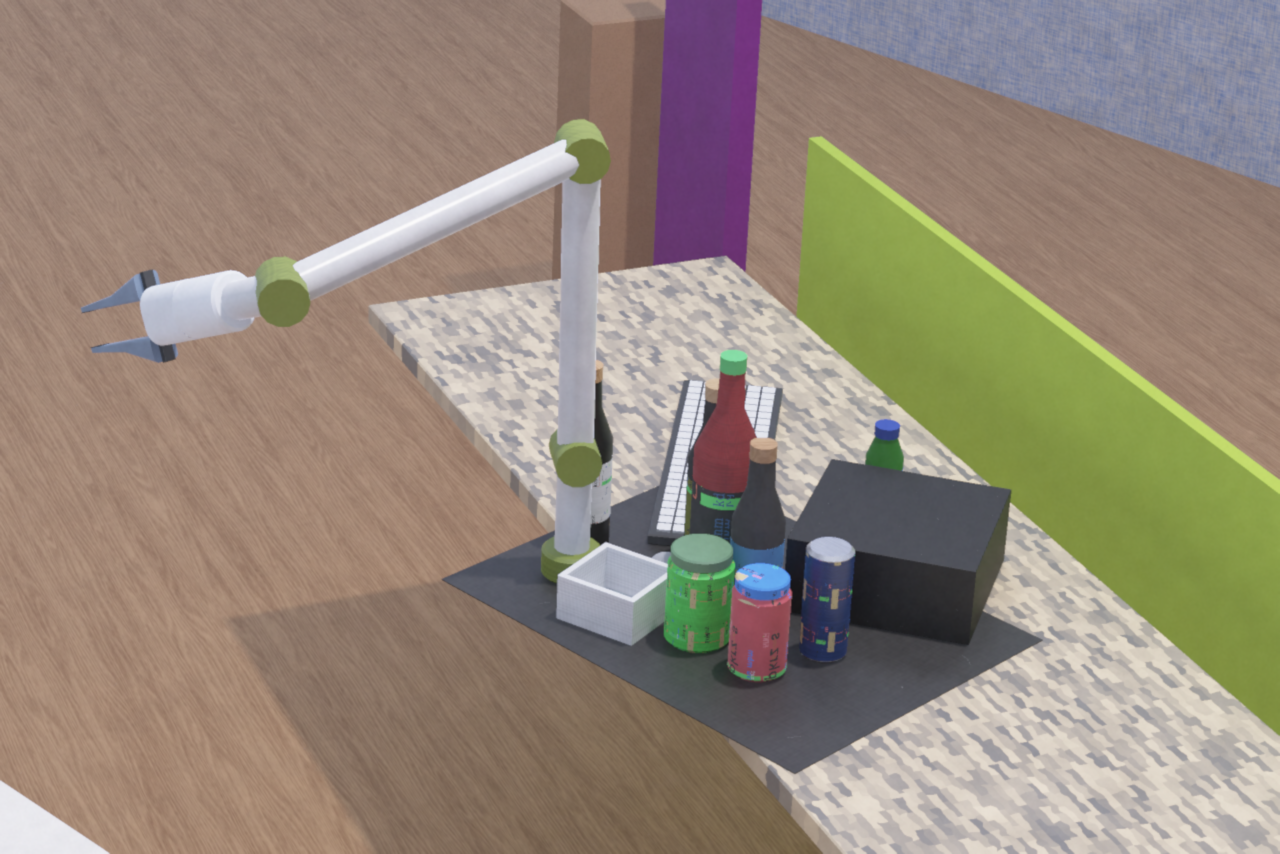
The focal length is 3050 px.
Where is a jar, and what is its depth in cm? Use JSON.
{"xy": [759, 623], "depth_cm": 328.2}
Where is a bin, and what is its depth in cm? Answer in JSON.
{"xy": [613, 593], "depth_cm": 337.3}
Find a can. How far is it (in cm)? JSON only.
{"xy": [826, 599], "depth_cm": 332.4}
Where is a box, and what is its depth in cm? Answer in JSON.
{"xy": [907, 547], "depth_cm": 341.4}
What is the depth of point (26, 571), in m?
4.768
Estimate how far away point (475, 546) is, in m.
4.902
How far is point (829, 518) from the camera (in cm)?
346.9
